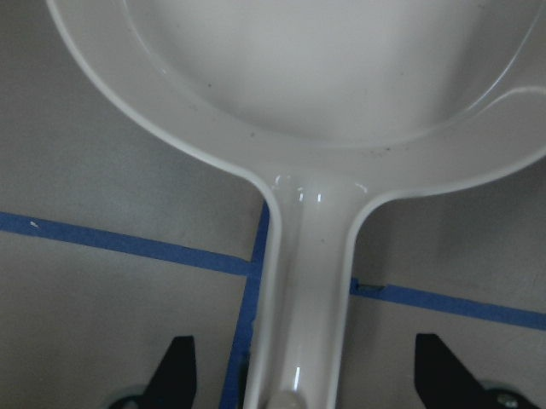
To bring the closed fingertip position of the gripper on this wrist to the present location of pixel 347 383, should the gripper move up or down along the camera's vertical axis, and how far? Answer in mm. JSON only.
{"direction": "down", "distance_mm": 44}

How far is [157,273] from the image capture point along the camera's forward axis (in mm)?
208

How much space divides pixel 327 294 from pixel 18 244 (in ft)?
0.534

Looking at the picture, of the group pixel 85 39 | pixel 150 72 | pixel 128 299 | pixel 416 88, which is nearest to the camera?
pixel 85 39

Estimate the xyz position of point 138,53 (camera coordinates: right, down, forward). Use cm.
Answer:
(-5.6, -6.3, 16.3)

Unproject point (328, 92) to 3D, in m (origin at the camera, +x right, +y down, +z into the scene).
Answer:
(0.025, -0.054, 0.187)

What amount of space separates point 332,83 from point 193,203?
0.089m

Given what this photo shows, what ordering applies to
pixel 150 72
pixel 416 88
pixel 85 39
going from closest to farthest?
pixel 85 39 < pixel 150 72 < pixel 416 88

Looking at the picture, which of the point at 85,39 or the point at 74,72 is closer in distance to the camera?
the point at 85,39

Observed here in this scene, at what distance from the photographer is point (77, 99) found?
18.7cm

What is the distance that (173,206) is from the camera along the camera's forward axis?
0.657ft

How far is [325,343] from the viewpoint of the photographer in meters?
0.140

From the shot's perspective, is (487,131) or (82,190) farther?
(82,190)

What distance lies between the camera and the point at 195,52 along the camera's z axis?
17.9 cm

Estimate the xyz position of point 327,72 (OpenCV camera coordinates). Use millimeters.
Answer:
(25, -63, 185)

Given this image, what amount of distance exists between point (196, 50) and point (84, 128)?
6.6 cm

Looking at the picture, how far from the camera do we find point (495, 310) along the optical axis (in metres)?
0.219

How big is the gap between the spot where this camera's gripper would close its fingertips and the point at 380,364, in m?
0.086

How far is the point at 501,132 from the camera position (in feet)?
0.524

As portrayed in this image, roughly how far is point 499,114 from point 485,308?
108 mm

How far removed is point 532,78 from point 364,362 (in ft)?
0.542

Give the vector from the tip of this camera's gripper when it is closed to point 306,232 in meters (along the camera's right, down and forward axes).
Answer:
(-0.001, -0.048, -0.021)

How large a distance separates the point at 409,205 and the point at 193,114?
11.7cm

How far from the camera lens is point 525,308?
0.719 ft

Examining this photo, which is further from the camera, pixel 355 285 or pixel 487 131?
pixel 355 285

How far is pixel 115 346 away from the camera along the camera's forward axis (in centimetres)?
21.6

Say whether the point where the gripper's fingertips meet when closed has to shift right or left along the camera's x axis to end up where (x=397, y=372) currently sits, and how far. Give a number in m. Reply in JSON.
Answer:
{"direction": "right", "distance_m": 0.058}
